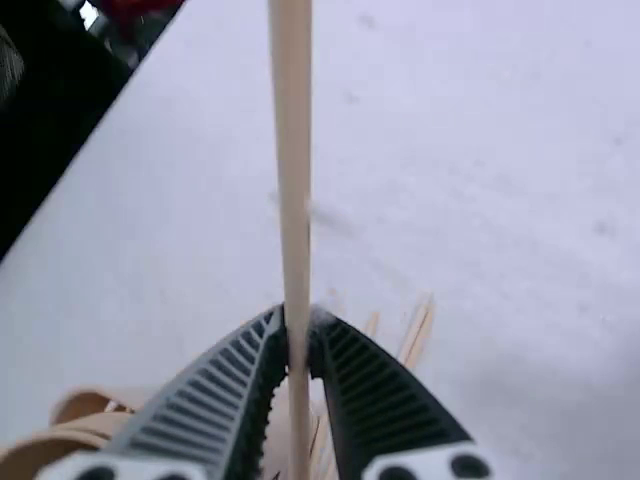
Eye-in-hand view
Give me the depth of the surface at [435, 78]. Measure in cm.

Looks like 33.3 cm.

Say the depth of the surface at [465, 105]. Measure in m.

About 0.325 m.

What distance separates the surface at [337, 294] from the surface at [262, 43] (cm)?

Roughly 20.8 cm in a straight line.

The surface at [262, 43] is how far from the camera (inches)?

Roughly 14.4 in from the viewpoint.

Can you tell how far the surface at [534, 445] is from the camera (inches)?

It's roughly 11.1 in from the lens.

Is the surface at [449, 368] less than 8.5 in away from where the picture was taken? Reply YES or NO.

NO

